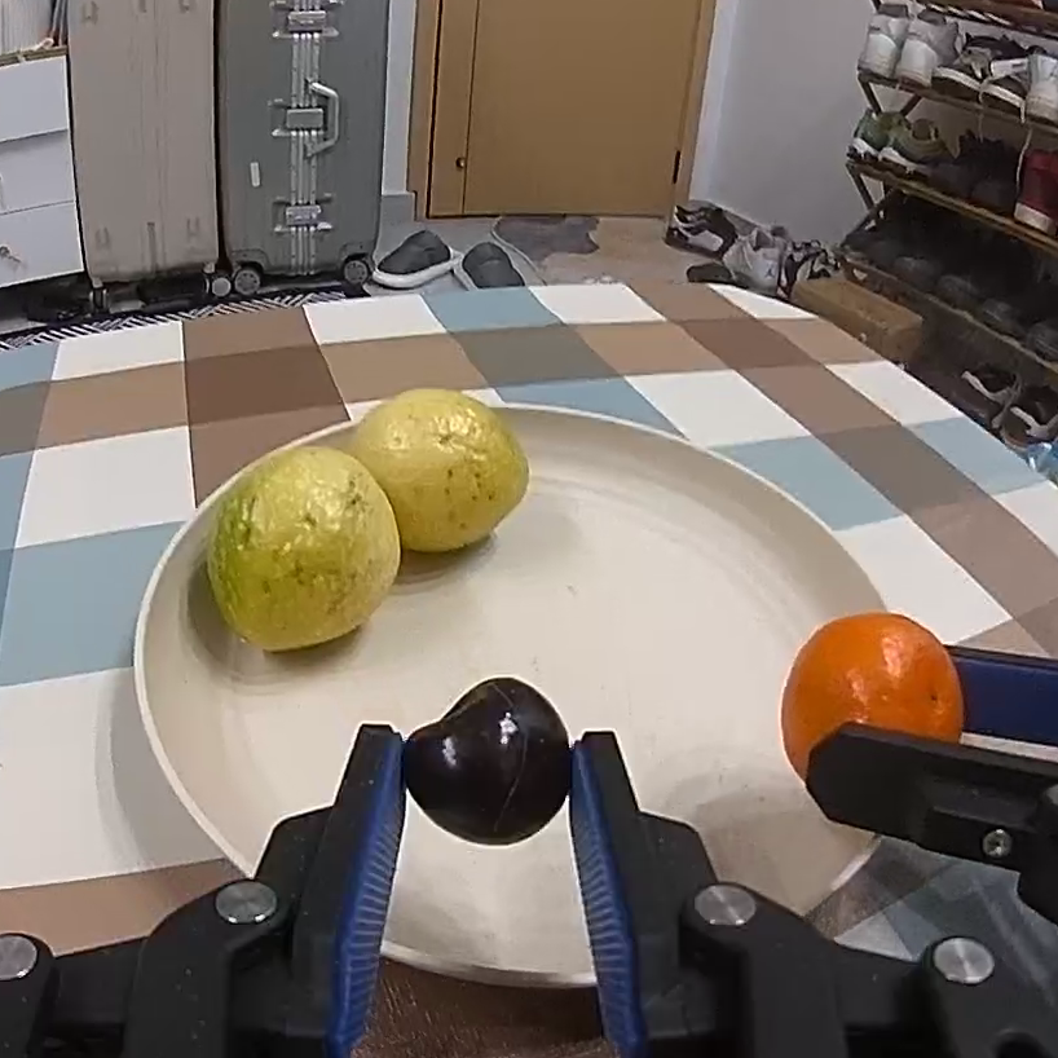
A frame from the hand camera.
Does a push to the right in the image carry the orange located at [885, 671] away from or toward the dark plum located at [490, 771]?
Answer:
away from
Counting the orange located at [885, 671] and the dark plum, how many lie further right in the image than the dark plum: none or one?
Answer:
one
